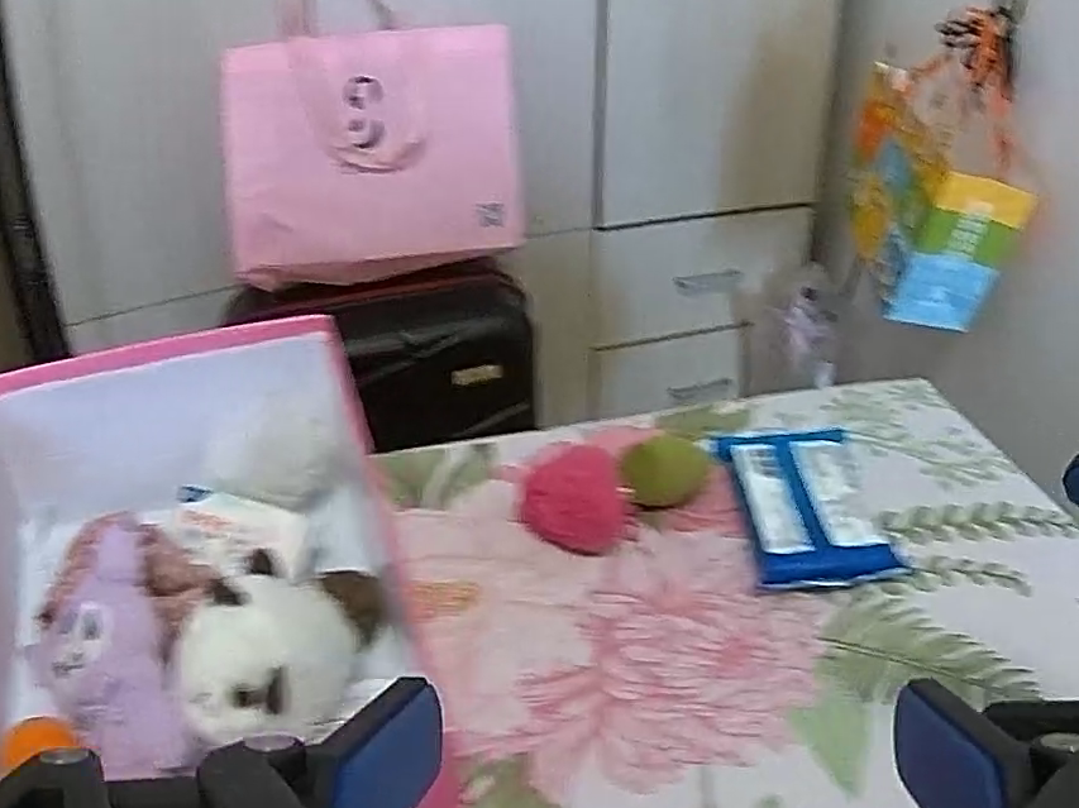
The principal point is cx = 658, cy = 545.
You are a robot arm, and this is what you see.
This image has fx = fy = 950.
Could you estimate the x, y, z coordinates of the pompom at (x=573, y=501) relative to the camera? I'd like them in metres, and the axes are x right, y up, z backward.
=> -0.042, -0.014, -0.487
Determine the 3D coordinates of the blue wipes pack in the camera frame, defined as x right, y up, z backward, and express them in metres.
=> 0.083, -0.032, -0.495
